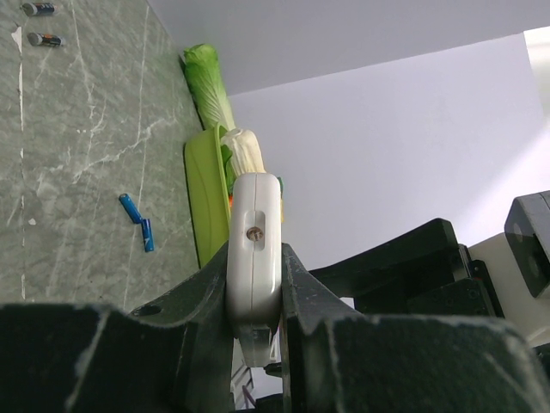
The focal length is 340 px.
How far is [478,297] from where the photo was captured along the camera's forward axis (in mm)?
180

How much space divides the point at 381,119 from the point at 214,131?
1.601ft

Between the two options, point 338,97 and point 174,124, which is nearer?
point 174,124

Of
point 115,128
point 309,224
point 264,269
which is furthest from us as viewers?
point 309,224

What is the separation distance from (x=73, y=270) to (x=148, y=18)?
1.648 ft

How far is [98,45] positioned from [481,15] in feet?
2.822

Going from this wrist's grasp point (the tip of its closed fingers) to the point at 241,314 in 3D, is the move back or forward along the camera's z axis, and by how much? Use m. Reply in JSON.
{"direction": "back", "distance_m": 0.049}

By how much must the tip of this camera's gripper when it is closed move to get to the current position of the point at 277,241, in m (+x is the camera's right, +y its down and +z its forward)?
(0.007, -0.007, -0.042)

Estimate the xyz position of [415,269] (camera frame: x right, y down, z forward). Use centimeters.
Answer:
(9.1, 3.9, 21.5)

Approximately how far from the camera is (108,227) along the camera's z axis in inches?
14.47

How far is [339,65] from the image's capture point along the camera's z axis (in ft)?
3.005

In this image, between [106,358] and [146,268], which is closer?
[106,358]

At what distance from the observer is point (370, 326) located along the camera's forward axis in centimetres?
3.4

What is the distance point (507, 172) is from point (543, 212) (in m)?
0.827

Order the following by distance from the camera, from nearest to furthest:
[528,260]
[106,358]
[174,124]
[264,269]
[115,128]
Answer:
[106,358] → [264,269] → [528,260] → [115,128] → [174,124]

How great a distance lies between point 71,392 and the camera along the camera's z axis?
0.030 metres

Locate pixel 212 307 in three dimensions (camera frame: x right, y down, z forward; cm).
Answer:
(-1.4, 2.3, 7.8)

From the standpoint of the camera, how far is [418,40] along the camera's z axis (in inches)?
33.86

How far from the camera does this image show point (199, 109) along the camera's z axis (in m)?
0.801

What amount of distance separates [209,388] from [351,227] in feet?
2.659

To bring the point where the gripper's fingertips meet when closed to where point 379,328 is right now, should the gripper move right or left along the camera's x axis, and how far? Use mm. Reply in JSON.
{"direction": "right", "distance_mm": 16}

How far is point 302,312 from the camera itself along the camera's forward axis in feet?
0.244

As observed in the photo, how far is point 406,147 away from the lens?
0.875 metres

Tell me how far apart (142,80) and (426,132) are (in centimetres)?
70.0

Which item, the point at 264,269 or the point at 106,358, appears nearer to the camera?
the point at 106,358

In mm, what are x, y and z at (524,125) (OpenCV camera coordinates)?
(637, -212, 845)

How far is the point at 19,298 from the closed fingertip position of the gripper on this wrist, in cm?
20.8
